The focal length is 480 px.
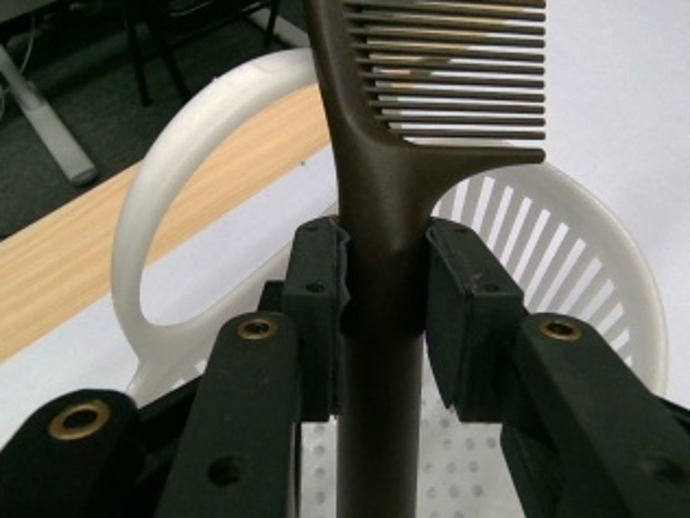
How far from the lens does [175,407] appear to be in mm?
71

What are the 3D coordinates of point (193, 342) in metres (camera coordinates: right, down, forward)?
(-0.038, 0.021, 0.118)

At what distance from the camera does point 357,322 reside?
0.332 feet

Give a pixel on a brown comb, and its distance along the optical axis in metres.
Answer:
(381, 215), 0.098 metres

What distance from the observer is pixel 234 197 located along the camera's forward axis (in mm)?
264

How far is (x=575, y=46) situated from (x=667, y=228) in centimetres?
15.9

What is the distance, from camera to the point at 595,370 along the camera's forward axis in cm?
6.4

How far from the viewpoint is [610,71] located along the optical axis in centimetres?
30.7

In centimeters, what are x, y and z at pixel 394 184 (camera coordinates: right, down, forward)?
(1.0, -1.5, 9.7)

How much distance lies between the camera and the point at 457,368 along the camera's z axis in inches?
3.25

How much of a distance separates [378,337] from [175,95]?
1461mm

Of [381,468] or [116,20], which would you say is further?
[116,20]

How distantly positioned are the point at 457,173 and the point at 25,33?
1858mm

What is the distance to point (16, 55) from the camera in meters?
1.455

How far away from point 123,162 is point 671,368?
1.293 meters

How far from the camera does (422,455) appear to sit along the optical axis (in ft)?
0.583

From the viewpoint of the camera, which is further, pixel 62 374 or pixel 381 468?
pixel 62 374

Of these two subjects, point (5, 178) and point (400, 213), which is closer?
point (400, 213)
